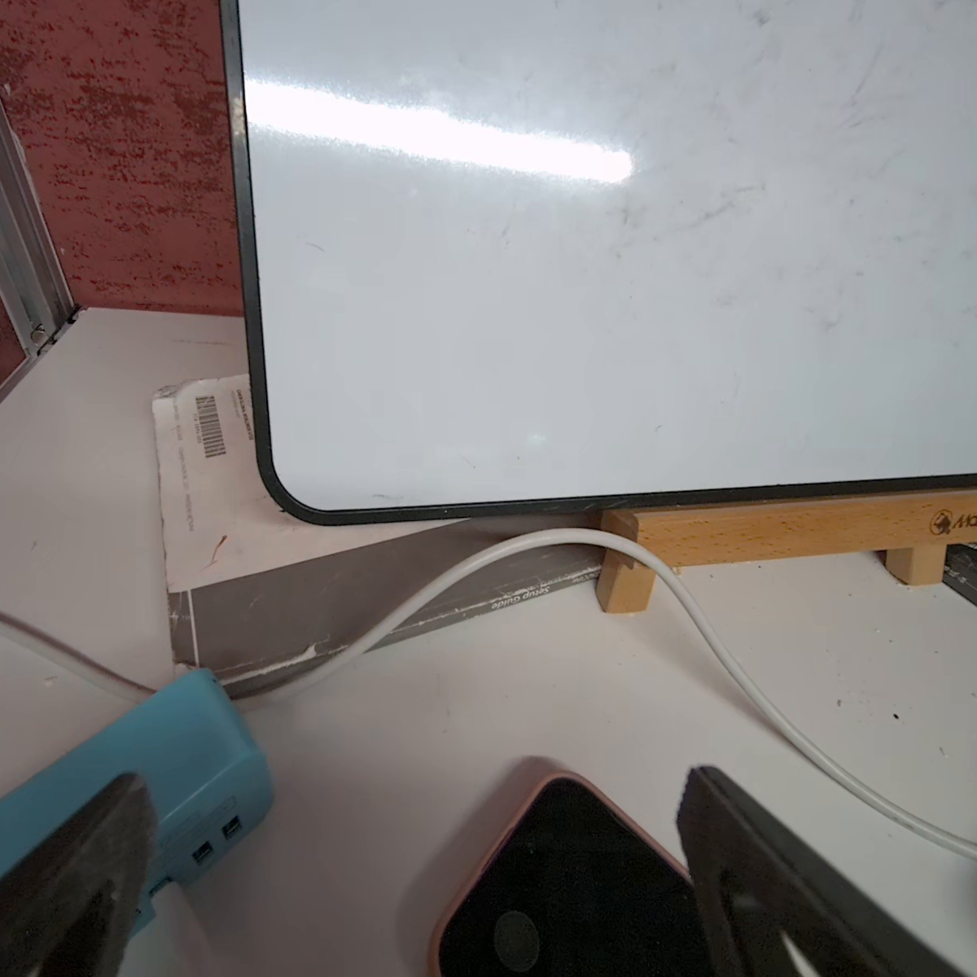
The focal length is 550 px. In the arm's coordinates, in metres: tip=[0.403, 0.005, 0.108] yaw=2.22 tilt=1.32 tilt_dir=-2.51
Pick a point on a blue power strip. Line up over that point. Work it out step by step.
Blue power strip: at (181, 741)
Going straight down, the gripper lands at: (392, 940)
Error right in the image ≈ -0.061 m
Error up in the image ≈ 0.030 m
Image right, in the arm's axes = (cos(yaw), sin(yaw)) = (cos(2.22), sin(2.22)) = (-0.605, 0.797)
Image up, in the arm's axes = (-sin(yaw), cos(yaw)) = (-0.797, -0.605)
Move = error right × image right + error up × image up = -0.061 × (-0.605, 0.797) + 0.030 × (-0.797, -0.605) = (0.013, -0.067) m
Goal = tip + move = (0.403, 0.005) + (0.013, -0.067) = (0.416, -0.062) m
Distance to move = √(0.013² + (-0.067)²) = 0.068 m
Already lined up (within 0.02 m)? 0.068 ≥ 0.02, so no
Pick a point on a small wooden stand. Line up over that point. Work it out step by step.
Small wooden stand: at (913, 523)
Going straight down, the gripper lands at: (392, 940)
Error right in the image ≈ 0.205 m
Error up in the image ≈ 0.119 m
Image right, in the arm's axes = (cos(yaw), sin(yaw)) = (cos(2.22), sin(2.22)) = (-0.605, 0.797)
Image up, in the arm's axes = (-sin(yaw), cos(yaw)) = (-0.797, -0.605)
Move = error right × image right + error up × image up = 0.205 × (-0.605, 0.797) + 0.119 × (-0.797, -0.605) = (-0.219, 0.091) m
Goal = tip + move = (0.403, 0.005) + (-0.219, 0.091) = (0.184, 0.096) m
Distance to move = √((-0.219)² + 0.091²) = 0.237 m
Already lined up (within 0.02 m)? 0.237 ≥ 0.02, so no
